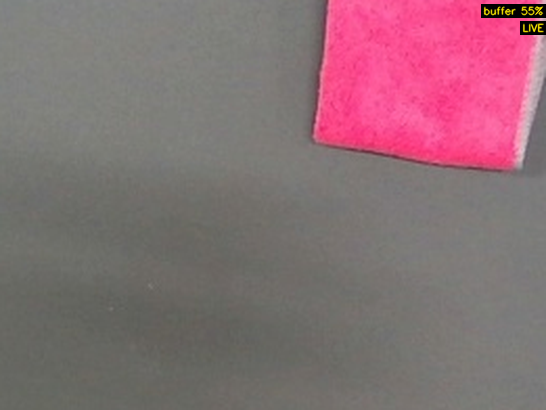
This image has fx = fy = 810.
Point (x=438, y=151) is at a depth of 47 cm.
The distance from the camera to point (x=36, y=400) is 57 cm.
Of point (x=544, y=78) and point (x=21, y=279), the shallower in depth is point (x=544, y=78).
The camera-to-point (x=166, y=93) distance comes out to 51 cm.
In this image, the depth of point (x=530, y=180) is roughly 47 cm.
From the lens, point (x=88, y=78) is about 52 cm away.
